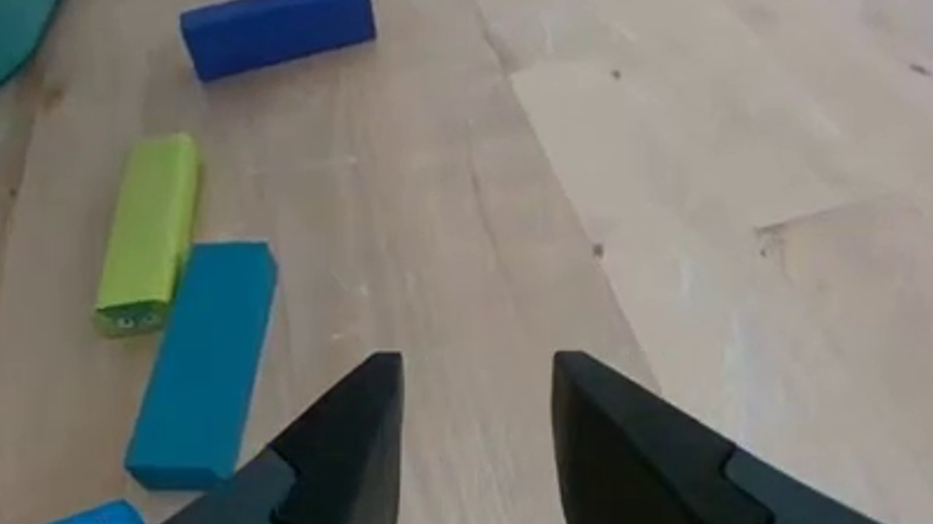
Question: Say whether the teal bar seen at (206, 361) is less than 4.8 cm from the pincer tips. Answer in JSON.
Answer: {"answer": false}

Question: How much lateral travel brings the tool tip in line with the yellow-green bar seen at (150, 232) (centimetres)? Answer in JSON. Positive means right.
Answer: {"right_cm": -9.0}

